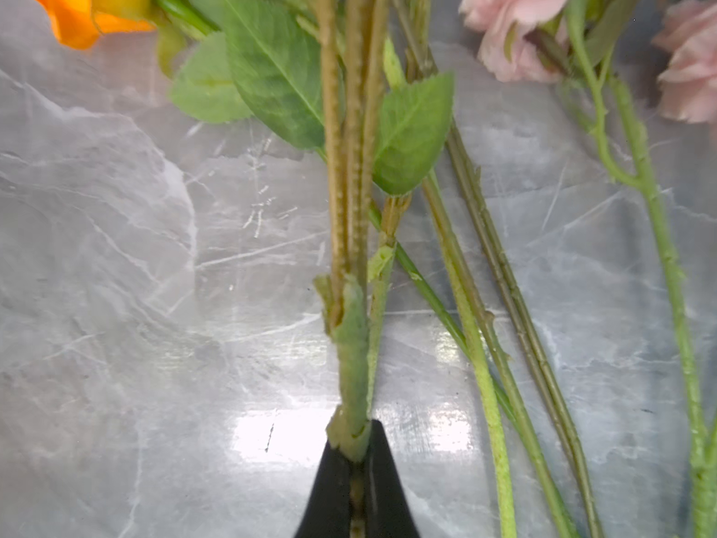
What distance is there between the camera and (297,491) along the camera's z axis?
165 mm

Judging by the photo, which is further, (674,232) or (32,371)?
(32,371)

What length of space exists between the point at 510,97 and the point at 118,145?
0.194m

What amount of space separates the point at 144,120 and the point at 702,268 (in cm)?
27.5

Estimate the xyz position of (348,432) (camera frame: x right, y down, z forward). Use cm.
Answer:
(-0.3, 3.8, 7.8)

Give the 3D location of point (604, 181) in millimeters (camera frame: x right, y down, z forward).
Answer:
(113, -38, 141)

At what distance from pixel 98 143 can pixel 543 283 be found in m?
0.231

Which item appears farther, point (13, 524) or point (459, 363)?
point (13, 524)

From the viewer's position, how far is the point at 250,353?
0.527 feet

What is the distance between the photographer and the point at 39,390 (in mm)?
172

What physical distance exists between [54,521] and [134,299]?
0.129m

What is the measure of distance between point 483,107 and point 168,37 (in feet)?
0.485

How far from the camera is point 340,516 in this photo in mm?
63

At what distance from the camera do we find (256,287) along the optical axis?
0.157 metres

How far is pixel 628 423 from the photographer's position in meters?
0.149

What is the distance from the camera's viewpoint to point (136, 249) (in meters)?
0.161

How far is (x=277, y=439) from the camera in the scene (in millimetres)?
163

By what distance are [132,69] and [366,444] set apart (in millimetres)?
193

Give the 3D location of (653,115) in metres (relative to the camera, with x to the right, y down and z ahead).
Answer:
(0.133, -0.065, 0.137)

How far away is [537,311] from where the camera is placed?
0.148 m

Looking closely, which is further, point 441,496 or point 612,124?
point 441,496
